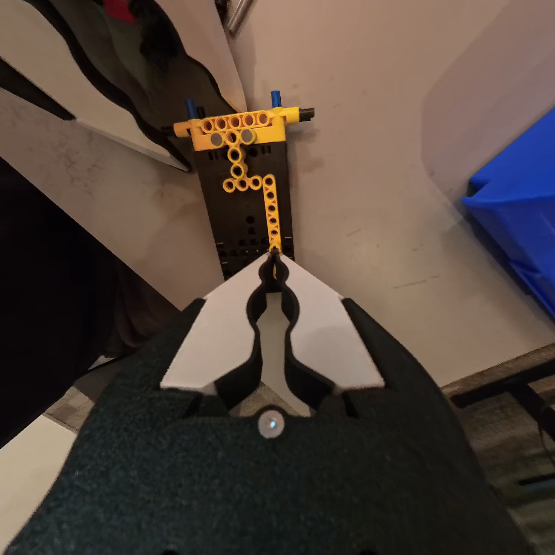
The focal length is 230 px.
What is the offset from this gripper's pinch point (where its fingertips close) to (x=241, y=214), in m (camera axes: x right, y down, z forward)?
(-0.024, -0.028, 0.005)

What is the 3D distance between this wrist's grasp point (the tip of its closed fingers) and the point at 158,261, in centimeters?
12.1

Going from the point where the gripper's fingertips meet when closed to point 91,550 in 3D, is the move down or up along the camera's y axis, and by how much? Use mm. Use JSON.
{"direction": "down", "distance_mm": 57}

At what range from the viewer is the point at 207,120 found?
0.132 m

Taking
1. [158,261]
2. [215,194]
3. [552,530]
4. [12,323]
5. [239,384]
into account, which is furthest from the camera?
[552,530]

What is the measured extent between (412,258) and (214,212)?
0.523 ft

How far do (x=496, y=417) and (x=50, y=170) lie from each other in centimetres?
198.2

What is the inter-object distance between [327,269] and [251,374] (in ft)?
0.476

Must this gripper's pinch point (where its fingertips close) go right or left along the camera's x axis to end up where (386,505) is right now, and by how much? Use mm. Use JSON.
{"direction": "right", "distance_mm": 19}

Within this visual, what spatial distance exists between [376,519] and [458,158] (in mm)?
200

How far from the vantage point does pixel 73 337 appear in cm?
30.3

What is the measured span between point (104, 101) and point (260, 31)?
9.8 centimetres

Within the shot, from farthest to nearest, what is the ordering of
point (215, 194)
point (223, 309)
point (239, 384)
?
point (215, 194) → point (223, 309) → point (239, 384)

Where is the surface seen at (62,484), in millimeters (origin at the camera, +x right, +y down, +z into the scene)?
(-43, 41, 47)

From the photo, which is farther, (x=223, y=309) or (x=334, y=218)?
(x=334, y=218)

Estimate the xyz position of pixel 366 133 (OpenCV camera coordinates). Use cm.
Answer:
(5.9, -9.6, 15.5)

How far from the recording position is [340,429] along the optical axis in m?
0.051

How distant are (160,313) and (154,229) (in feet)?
0.671

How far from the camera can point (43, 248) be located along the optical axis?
0.832 ft

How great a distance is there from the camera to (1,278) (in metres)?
0.221

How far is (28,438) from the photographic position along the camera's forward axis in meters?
1.419

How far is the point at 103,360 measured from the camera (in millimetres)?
470

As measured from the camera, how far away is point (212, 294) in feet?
0.322

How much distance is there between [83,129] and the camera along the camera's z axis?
0.166 meters

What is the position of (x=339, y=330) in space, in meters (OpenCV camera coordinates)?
(0.022, 0.019, 0.082)

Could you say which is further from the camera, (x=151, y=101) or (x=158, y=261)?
(x=158, y=261)
